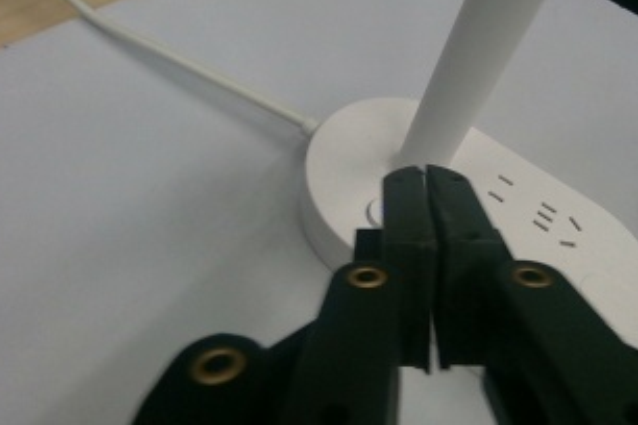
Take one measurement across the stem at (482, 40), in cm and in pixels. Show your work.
True span: about 2.0 cm
Opposite edges: (455, 25), (509, 56)
Span in the image = sqrt((509 - 455)^2 + (56 - 25)^2) = 62 px
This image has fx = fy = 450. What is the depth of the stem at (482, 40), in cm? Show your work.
Depth = focal length * true span / span in the image = 450 * 2.0 / 62 = 14.5 cm
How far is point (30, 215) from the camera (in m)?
0.192
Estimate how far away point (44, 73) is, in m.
0.236
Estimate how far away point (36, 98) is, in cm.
22.6
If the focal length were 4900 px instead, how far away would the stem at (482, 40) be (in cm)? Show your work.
Depth = focal length * true span / span in the image = 4900 * 2.0 / 62 = 158.1 cm
